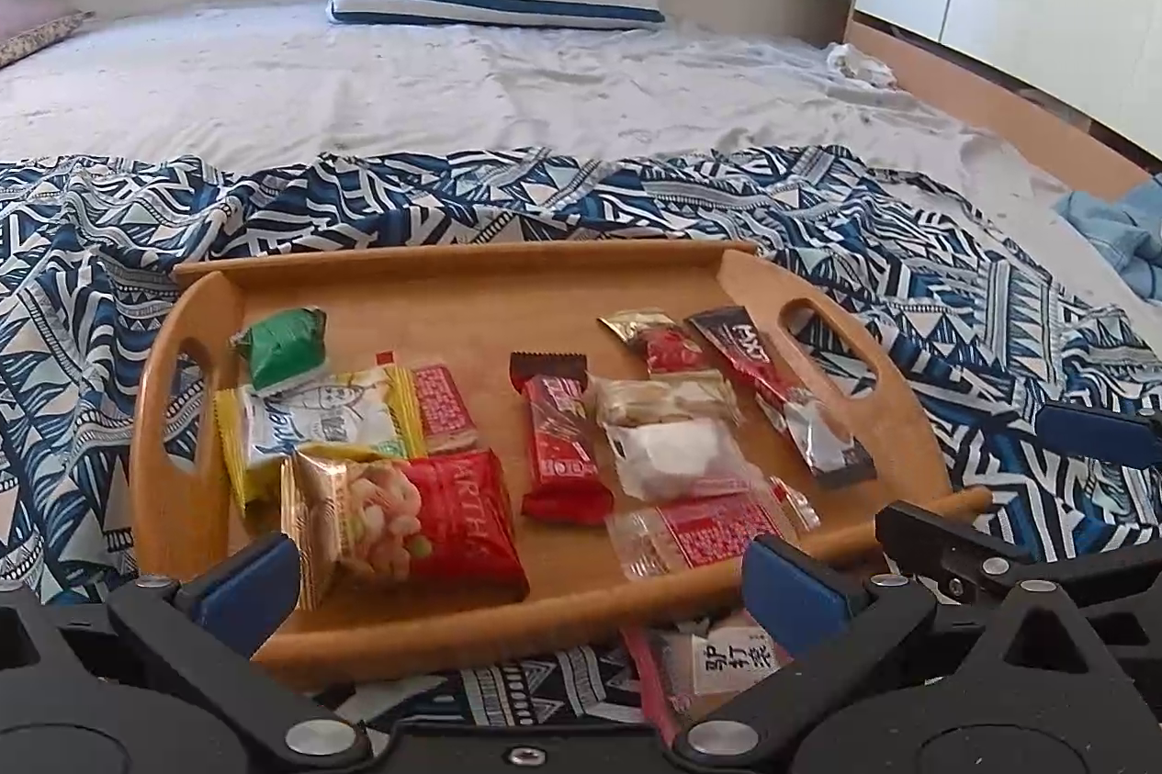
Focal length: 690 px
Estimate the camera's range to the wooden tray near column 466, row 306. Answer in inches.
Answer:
14.7 inches.
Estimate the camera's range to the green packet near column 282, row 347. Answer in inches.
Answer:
11.2 inches.
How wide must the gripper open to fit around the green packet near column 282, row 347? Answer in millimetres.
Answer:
37 millimetres.
